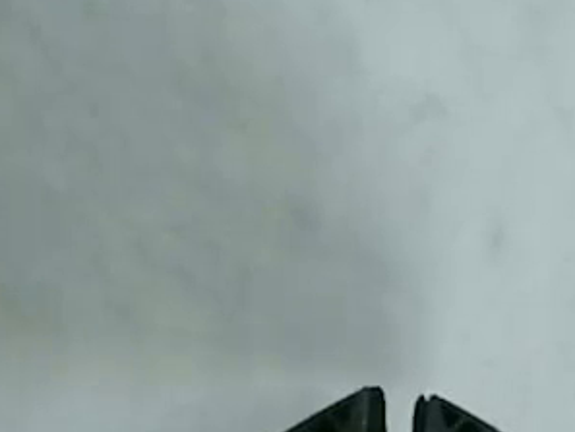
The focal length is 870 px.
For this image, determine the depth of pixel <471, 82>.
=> 12.0 cm.
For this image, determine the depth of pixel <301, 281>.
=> 13.0 cm.
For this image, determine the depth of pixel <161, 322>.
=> 13.5 cm.
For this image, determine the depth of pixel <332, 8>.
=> 12.1 cm.
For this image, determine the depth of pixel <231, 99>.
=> 12.5 cm.
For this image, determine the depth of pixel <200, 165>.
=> 12.8 cm.
